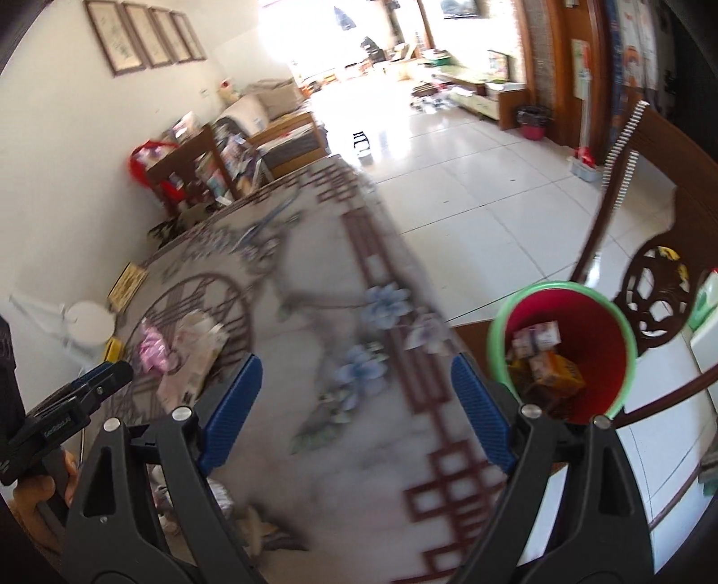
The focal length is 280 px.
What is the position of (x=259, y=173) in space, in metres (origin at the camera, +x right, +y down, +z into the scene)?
(-0.684, -0.761, 1.756)

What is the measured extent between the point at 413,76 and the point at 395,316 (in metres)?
4.498

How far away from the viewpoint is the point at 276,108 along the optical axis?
9.048 ft

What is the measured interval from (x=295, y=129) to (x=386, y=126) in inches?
40.90

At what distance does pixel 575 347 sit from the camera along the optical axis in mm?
383

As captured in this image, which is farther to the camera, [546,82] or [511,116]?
[511,116]

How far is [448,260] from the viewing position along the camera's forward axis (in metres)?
1.276

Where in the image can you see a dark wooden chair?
(655, 296)

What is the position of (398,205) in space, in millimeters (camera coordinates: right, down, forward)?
(262, -478, 1661)

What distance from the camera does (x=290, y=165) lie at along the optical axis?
6.749 feet

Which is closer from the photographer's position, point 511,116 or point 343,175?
point 343,175

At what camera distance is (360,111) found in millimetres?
3086

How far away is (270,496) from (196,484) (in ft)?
0.876

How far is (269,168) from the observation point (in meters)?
2.021

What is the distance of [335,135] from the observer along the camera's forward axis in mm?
2710

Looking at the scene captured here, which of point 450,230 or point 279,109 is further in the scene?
point 279,109

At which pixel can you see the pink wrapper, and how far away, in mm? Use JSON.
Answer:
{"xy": [152, 346], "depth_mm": 382}

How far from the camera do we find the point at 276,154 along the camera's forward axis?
196.9 cm

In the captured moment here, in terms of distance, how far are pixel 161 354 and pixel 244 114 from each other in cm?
227.8
